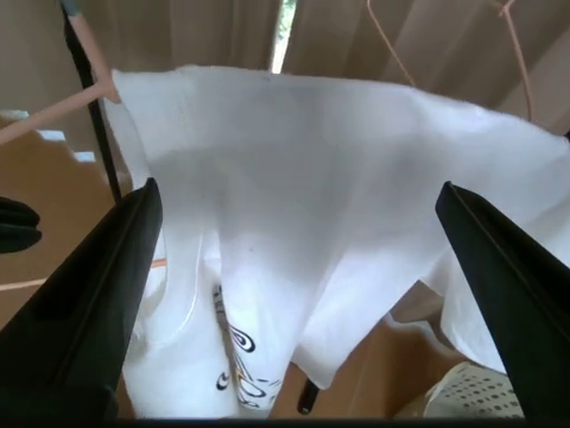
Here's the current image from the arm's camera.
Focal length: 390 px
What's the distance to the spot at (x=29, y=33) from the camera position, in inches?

34.3 in.

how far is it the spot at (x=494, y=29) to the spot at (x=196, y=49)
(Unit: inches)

21.0 in.

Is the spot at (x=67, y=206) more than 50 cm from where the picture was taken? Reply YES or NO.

YES.

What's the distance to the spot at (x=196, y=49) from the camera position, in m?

0.771 m.

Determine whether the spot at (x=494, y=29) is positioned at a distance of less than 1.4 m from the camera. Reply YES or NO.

YES.

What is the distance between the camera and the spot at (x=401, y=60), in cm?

64.7 cm.

